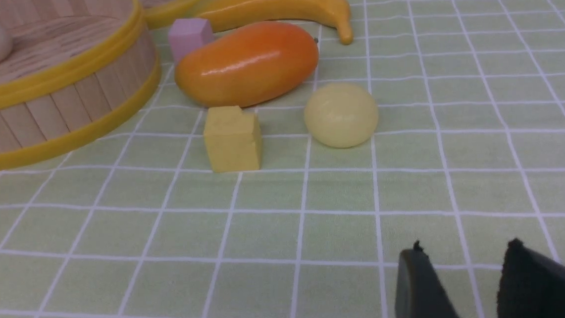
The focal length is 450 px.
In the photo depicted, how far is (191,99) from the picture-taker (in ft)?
1.264

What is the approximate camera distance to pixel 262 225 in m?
0.290

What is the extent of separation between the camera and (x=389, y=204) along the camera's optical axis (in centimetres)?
29.1

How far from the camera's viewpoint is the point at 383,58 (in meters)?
0.430

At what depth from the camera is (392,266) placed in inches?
10.06

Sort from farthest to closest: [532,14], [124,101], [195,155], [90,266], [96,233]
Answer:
[532,14] → [124,101] → [195,155] → [96,233] → [90,266]

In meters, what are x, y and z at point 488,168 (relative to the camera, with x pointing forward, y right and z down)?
(0.306, 0.141, 0.006)

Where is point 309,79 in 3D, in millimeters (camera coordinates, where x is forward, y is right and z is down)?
(415, 25, -73)

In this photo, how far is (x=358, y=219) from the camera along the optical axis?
28.5 cm

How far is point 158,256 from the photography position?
0.281 meters

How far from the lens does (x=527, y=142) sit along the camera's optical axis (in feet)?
1.050

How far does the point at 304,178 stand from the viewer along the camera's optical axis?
12.54 inches

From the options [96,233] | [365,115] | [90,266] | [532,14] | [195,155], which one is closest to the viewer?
[90,266]

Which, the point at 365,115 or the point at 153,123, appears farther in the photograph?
the point at 153,123

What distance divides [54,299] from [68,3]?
1.137 feet

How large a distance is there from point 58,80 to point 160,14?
0.696ft

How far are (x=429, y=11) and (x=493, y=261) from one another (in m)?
0.327

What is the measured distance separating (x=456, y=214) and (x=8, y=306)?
0.276 metres

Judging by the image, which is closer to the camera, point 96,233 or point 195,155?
point 96,233

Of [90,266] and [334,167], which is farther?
[334,167]

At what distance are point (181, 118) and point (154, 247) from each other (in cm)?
13.8

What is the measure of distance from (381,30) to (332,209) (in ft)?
0.827

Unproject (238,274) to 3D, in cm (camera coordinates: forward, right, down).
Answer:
(26.4, -2.6, 6.8)
